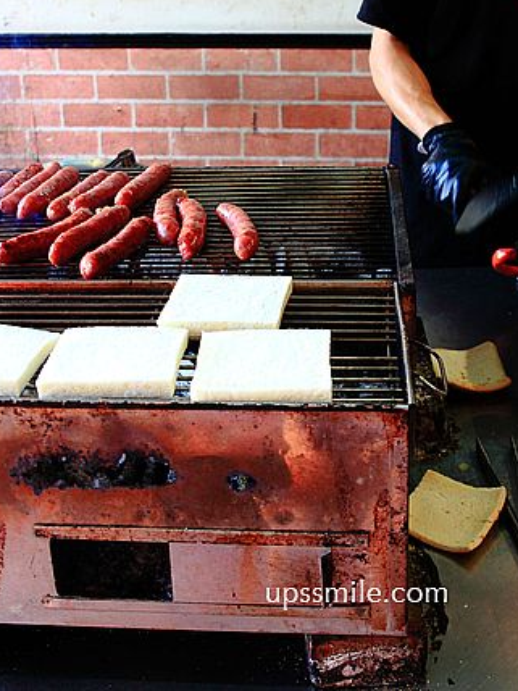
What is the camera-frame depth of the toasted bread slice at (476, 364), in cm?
216.0
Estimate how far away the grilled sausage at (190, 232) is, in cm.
207.4
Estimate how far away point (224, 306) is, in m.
1.709
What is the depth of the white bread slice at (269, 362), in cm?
142.3
